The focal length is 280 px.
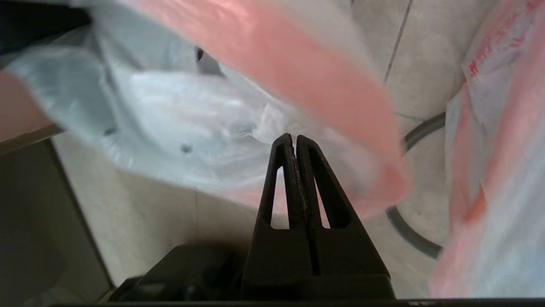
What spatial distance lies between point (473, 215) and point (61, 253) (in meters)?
1.100

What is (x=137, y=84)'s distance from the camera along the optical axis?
0.624 ft

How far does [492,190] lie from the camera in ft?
0.617

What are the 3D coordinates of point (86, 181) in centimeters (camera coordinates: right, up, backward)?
(-51.4, -7.7, -74.8)

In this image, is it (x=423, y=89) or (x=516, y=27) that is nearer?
(x=516, y=27)

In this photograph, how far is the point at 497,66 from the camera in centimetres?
25.8

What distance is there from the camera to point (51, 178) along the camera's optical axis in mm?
776

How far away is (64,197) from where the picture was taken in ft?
2.708

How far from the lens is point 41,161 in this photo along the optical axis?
744 mm

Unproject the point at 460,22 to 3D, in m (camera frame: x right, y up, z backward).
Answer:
(0.214, 0.149, -0.308)

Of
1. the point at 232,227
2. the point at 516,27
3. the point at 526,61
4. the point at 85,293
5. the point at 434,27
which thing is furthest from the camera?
the point at 85,293

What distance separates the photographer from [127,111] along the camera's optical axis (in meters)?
0.199

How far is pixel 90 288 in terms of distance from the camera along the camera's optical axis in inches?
38.19

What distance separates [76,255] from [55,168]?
329 mm

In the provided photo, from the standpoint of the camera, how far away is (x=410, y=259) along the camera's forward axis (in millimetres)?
463

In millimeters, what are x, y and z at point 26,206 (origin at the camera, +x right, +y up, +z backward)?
(-688, -148, -755)

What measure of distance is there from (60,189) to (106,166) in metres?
0.253

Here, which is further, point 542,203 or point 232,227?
point 232,227

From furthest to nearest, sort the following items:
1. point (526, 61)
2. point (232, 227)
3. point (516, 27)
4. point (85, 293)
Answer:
point (85, 293)
point (232, 227)
point (516, 27)
point (526, 61)

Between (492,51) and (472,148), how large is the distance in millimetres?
109

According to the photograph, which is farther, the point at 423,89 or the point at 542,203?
the point at 423,89

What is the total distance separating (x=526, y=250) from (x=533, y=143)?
0.257 feet

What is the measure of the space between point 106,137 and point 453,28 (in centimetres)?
37.5
